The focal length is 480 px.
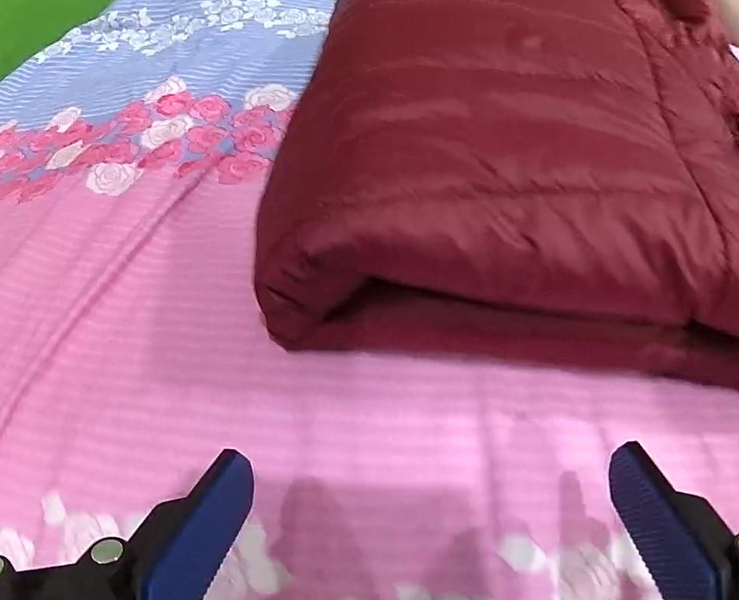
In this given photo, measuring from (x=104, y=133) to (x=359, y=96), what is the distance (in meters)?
0.246

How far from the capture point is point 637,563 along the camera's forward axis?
4.31 inches

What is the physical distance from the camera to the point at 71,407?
14.7 centimetres

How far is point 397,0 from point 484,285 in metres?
0.154

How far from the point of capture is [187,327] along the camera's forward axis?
0.175 m

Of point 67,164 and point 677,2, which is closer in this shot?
point 677,2

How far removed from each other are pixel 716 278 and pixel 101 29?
0.571 m

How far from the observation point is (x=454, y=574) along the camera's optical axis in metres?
0.112

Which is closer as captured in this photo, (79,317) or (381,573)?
(381,573)

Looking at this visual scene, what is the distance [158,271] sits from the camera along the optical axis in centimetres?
19.7

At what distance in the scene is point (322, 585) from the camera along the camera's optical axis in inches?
4.32

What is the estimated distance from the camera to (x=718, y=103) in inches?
6.95

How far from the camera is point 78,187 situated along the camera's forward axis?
0.247 m

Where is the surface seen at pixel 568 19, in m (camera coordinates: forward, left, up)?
(0.185, -0.091, 0.136)

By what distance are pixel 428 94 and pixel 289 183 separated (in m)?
0.055

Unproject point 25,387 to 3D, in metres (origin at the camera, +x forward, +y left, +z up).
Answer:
(0.151, 0.138, -0.032)

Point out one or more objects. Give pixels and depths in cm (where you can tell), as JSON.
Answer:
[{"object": "green cushion", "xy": [3, 5]}, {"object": "dark red quilted jacket", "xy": [537, 168], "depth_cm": 12.9}, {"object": "pink flowered bedspread", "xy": [41, 315], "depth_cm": 17.7}]

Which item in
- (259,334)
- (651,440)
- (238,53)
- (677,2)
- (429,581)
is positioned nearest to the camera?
(429,581)
